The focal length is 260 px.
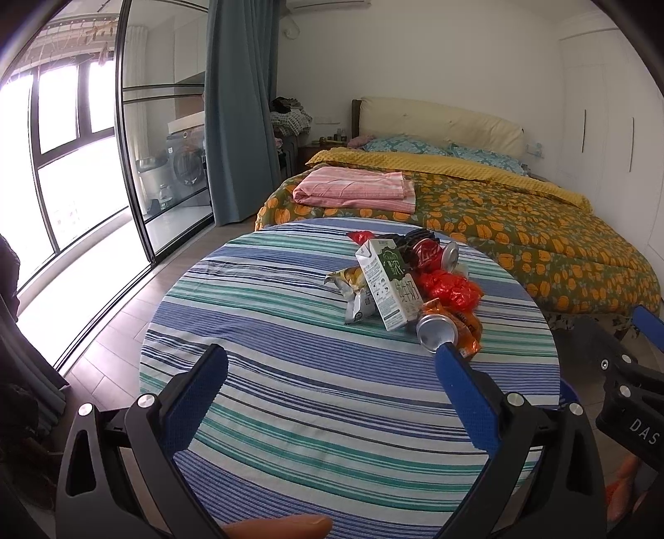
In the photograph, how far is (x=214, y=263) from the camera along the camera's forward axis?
474 mm

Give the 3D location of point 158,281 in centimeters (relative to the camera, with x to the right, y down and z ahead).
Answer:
(-103.7, 2.5, 127.0)

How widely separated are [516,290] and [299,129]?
2332mm

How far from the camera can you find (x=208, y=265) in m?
0.468

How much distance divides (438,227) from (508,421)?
2.071 feet

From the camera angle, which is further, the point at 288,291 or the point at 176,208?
the point at 176,208

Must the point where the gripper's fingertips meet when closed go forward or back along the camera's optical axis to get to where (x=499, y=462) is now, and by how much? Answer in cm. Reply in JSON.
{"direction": "back", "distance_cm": 9.1}

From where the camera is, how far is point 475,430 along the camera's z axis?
0.065 m

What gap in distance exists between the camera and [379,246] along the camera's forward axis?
33.0 cm

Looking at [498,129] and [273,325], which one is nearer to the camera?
[273,325]

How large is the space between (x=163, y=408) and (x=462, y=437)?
0.258 m

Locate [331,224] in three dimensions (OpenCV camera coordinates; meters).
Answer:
(0.000, -0.130, 0.619)

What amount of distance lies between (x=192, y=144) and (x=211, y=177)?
833mm

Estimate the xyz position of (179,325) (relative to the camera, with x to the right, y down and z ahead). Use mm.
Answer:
(-231, 73, 331)

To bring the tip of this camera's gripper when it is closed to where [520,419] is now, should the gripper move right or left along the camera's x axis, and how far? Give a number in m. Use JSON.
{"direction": "right", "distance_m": 0.057}

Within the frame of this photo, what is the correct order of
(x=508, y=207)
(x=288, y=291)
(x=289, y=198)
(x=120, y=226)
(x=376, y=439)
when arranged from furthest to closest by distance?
(x=120, y=226), (x=508, y=207), (x=289, y=198), (x=288, y=291), (x=376, y=439)

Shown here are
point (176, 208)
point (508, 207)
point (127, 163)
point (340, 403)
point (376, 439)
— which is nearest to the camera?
point (376, 439)

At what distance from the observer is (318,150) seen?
2266 millimetres

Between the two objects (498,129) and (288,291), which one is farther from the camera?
(498,129)

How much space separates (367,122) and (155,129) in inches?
86.74

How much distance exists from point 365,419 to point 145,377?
27.6 centimetres

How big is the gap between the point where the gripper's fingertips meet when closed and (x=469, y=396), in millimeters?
76

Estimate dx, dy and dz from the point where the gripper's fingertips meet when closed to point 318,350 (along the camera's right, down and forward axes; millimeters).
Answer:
(-16, 56, 171)

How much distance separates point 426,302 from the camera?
0.313 m

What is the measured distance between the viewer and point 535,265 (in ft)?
1.754

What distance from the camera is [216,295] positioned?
390mm

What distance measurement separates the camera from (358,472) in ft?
0.578
